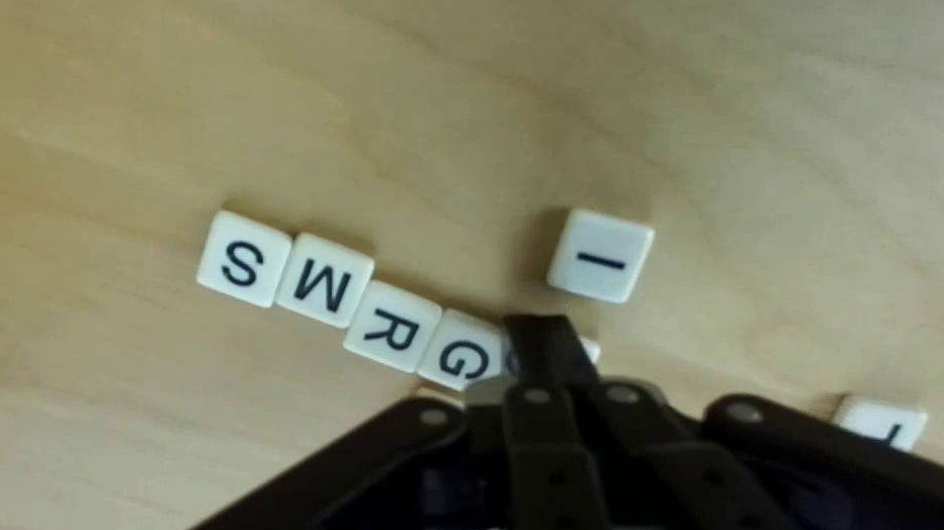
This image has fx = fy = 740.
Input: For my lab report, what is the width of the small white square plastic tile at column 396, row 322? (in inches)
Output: 0.7 inches
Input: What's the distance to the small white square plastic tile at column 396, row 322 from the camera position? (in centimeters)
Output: 17.3 centimeters
